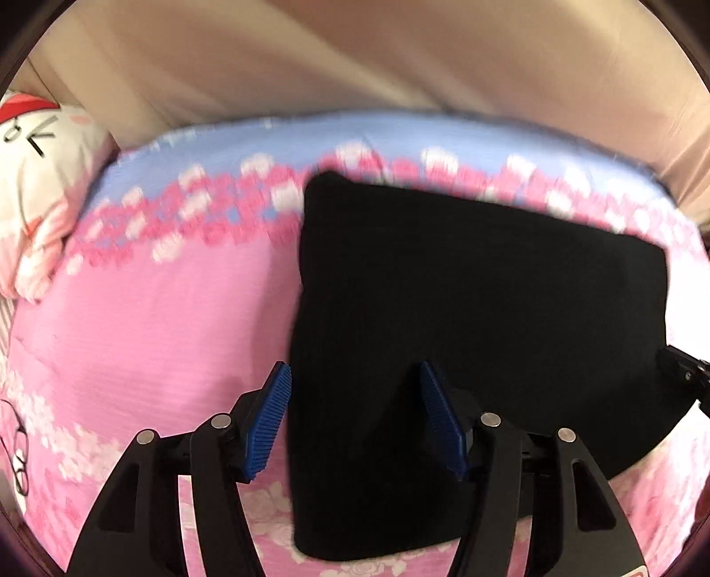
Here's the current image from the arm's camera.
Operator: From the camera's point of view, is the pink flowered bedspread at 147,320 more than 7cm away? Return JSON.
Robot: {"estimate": true}
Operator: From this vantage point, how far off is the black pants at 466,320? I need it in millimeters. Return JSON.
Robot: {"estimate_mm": 140}
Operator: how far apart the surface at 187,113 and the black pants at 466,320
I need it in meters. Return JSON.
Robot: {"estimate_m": 0.417}
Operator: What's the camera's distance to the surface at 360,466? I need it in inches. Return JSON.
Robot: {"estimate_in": 4.4}
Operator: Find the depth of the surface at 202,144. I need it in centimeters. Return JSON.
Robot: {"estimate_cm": 28.1}
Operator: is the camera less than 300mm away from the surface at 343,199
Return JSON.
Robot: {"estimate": true}
